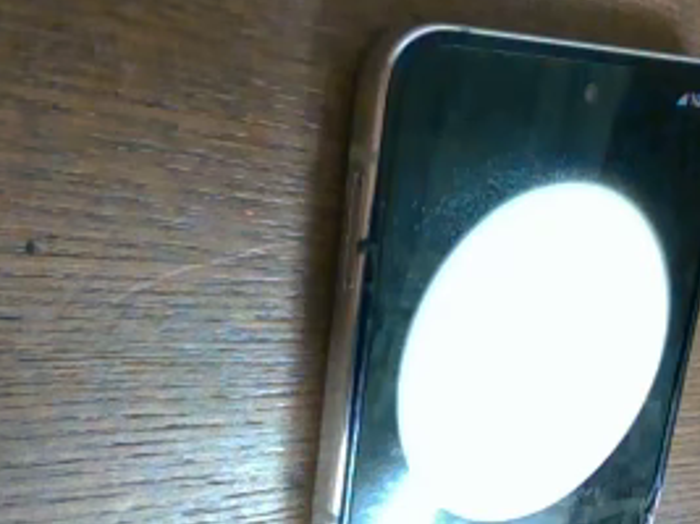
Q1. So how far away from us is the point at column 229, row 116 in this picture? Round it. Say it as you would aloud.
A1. eleven centimetres

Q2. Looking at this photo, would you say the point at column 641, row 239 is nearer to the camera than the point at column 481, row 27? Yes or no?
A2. no

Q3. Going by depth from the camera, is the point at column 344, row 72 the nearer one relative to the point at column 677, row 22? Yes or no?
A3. yes

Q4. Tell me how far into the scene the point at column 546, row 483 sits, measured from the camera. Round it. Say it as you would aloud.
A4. fourteen centimetres

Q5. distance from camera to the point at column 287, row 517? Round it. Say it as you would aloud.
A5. thirteen centimetres

